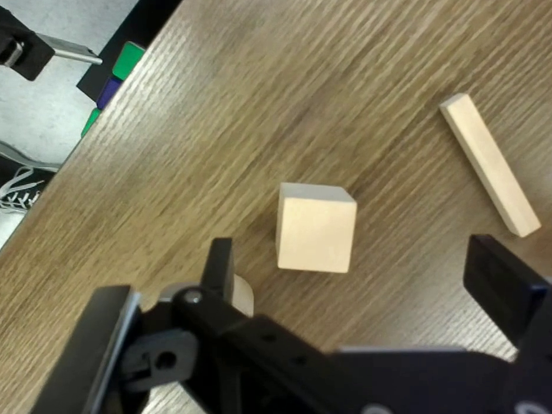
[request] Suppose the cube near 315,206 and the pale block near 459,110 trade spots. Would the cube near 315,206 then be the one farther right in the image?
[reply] Yes
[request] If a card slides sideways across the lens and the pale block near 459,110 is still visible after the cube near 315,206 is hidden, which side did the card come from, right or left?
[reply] Left
